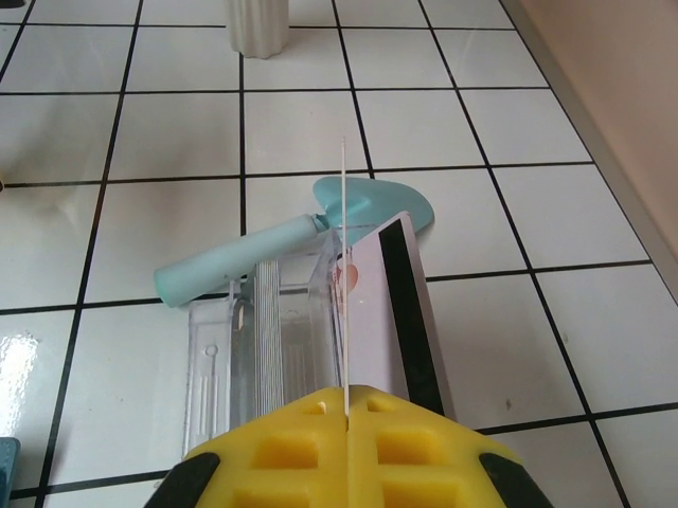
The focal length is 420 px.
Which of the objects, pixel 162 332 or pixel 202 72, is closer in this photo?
pixel 162 332

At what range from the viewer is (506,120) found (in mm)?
378

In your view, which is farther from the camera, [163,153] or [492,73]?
[492,73]

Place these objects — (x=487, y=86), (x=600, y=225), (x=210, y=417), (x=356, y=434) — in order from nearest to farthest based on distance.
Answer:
1. (x=356, y=434)
2. (x=210, y=417)
3. (x=600, y=225)
4. (x=487, y=86)

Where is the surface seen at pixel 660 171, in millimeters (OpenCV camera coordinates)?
(262, -70, 337)

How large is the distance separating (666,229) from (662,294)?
2.48 inches

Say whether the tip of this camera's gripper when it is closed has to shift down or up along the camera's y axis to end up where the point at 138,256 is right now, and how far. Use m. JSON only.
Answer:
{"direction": "up", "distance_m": 0.036}

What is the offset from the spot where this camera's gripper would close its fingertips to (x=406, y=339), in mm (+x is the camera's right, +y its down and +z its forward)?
(22, -6, 56)

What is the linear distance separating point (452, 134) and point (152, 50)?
0.946 ft

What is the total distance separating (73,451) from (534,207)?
1.120 ft

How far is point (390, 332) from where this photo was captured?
0.155m

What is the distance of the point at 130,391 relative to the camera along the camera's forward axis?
0.232 meters

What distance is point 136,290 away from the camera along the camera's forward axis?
10.36 inches

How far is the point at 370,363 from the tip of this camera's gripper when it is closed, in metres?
0.067

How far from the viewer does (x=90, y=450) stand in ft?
0.707

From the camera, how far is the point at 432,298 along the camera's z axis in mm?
278

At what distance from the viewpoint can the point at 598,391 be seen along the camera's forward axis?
0.255 meters

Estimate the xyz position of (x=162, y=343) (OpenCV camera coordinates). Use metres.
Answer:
(-0.105, 0.050, 0.248)

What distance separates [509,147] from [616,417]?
0.222m

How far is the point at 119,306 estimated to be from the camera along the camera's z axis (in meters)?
0.257

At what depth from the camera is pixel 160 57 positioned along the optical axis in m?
0.382

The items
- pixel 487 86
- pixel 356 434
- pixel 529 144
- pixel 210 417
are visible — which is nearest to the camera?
pixel 356 434

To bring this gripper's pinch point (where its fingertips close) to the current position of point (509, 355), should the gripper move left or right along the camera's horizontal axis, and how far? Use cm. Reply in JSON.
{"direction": "right", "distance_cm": 10.5}

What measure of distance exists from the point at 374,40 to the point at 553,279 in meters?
0.295

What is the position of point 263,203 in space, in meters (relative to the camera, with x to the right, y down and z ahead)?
(-0.055, -0.040, 0.306)

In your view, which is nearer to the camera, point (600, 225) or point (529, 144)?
point (600, 225)

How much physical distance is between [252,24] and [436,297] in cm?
28.7
